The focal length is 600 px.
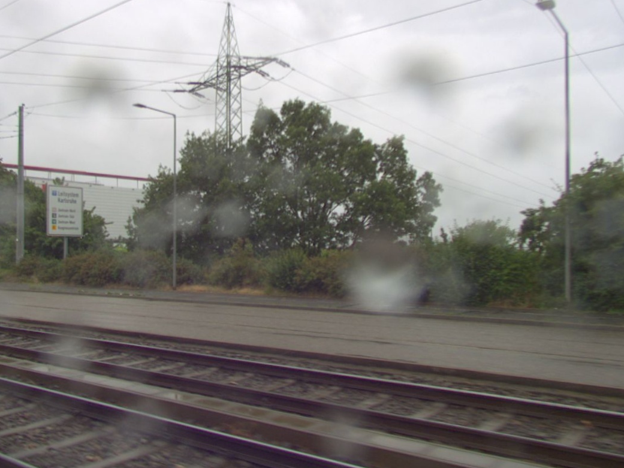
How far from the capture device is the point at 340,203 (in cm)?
3171

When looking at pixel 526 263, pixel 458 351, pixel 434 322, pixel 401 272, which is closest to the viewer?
pixel 458 351

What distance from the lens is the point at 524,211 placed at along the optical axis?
20.8 m

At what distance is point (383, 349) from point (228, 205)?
23849 mm

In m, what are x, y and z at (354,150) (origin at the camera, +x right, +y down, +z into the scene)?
(2.32, -4.62, 35.12)

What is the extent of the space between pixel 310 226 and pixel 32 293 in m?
15.2

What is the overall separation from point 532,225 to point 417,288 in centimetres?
424

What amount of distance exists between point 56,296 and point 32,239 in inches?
623

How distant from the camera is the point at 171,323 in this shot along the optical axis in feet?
48.0

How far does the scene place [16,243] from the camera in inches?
1555

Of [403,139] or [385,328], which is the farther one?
[403,139]

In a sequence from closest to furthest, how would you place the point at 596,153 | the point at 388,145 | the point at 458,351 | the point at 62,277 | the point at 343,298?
the point at 458,351
the point at 343,298
the point at 596,153
the point at 62,277
the point at 388,145

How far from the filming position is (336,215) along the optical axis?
35.8m

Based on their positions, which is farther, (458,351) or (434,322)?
(434,322)

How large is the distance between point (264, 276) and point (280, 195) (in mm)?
5526

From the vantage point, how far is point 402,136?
36044mm

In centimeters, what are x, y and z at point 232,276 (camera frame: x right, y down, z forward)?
(-367, 189, 2719)

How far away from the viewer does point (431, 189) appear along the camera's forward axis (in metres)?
36.5

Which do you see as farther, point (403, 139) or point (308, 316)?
point (403, 139)

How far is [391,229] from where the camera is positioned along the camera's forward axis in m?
32.8

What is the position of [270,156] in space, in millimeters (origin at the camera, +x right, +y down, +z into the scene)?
(-2553, -4614, 36493)

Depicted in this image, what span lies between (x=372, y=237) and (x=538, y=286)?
53.1 ft

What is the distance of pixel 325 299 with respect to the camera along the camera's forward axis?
79.3ft
